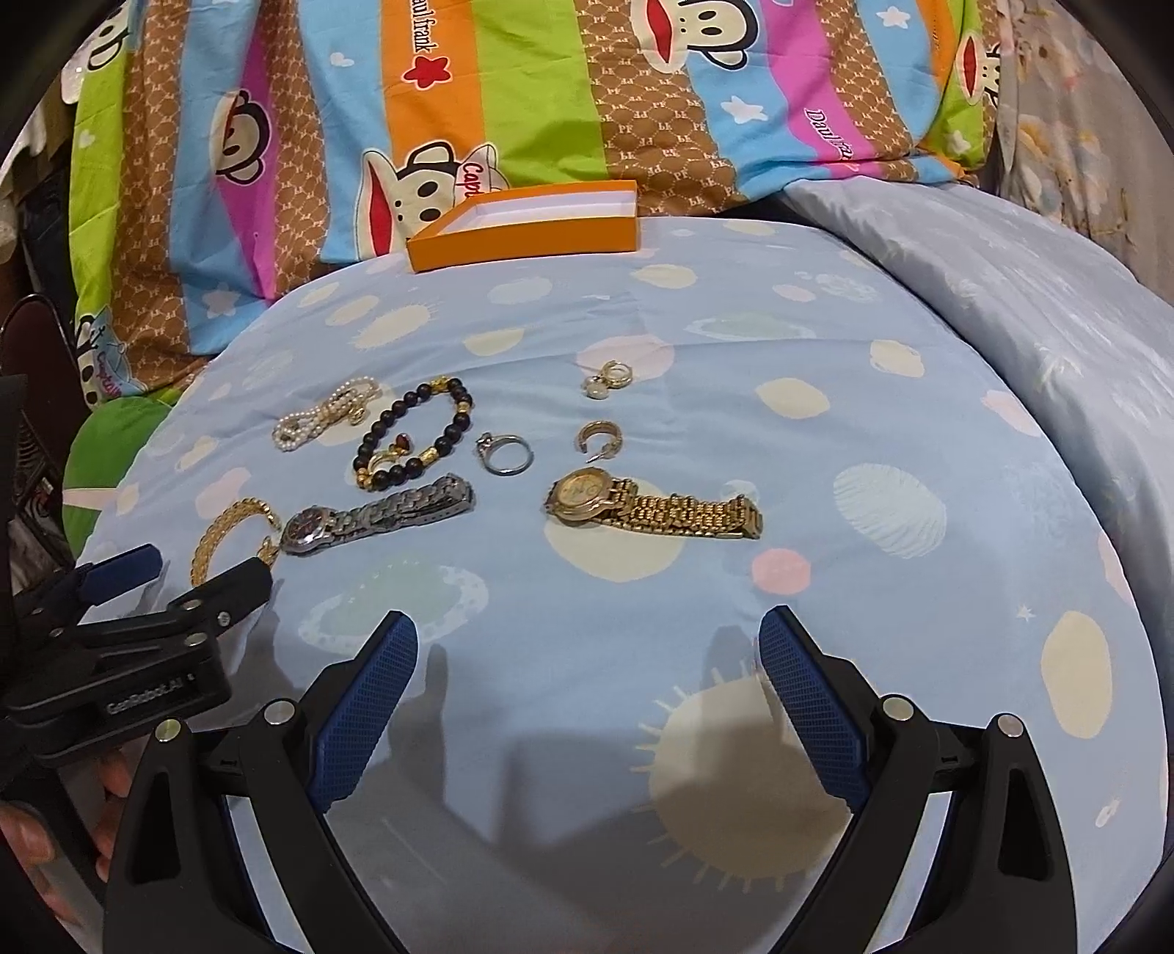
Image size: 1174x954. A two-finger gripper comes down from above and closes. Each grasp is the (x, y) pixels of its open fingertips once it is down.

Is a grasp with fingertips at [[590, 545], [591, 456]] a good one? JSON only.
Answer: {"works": true}

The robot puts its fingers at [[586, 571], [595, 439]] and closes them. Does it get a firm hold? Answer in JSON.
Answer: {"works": true}

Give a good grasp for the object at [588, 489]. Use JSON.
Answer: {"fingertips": [[588, 552], [605, 454]]}

